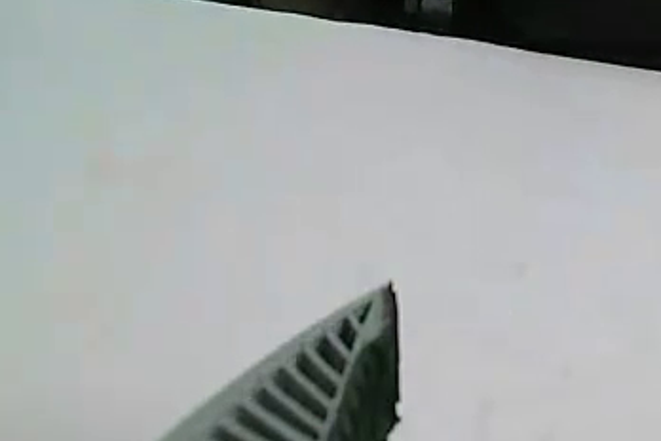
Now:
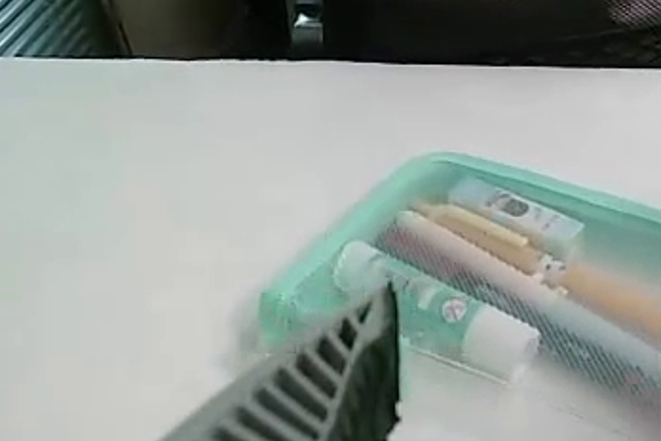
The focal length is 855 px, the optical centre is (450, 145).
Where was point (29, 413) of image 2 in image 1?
[159, 328]
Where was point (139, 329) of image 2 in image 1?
[262, 268]
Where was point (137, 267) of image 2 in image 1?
[264, 209]
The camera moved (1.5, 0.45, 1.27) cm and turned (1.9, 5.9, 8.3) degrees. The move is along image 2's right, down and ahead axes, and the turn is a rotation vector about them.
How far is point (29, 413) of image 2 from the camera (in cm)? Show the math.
Same point in image 1: (159, 328)
Lens distortion: small
Without the rotation = (159, 328) rotated by (-1.9, -5.9, -8.3) degrees = (88, 415)
Parallax in x = 88 − 29 = 59 px
Pixels from centre = 88 − 450 = -362 px
Depth = (focal length × move right − pixels from centre × move ahead) / parallax = (855 × 1.5 − (-362) × 1.27) / 59 = (1282.5 − (-459.74)) / 59 = 1742.24 / 59 = 29.5 cm
